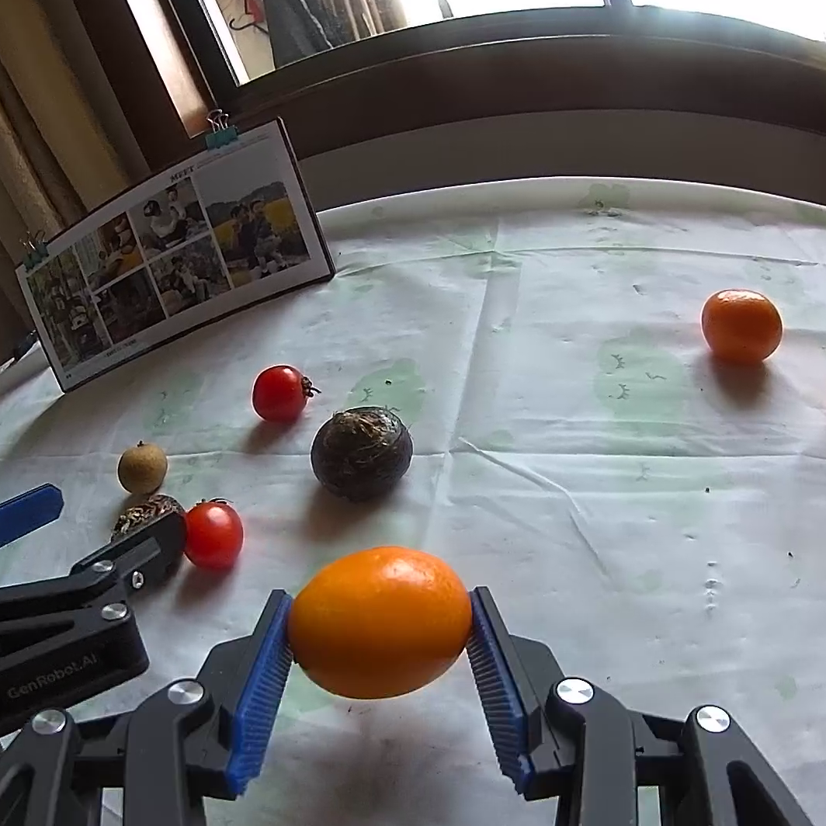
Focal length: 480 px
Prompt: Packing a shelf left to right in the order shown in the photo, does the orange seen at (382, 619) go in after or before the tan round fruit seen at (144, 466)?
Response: After

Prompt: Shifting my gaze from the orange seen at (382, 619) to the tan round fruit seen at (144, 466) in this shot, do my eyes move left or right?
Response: Left

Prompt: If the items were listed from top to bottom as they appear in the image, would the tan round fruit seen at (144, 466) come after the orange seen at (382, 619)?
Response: No

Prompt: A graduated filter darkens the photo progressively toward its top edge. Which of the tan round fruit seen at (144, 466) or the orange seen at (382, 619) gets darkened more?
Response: The tan round fruit

